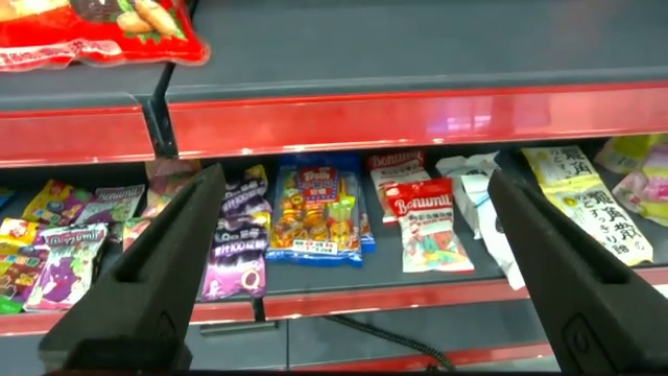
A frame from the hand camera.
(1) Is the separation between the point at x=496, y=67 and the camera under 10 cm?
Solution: No
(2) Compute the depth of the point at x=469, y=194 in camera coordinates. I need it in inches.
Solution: Around 22.8 in
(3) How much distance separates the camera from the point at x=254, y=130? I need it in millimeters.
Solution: Around 232 mm
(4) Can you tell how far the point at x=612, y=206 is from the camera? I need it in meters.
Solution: Around 0.624 m
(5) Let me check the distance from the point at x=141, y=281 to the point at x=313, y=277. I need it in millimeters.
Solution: Around 486 mm
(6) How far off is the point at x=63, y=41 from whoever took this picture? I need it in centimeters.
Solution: Around 24.0 cm
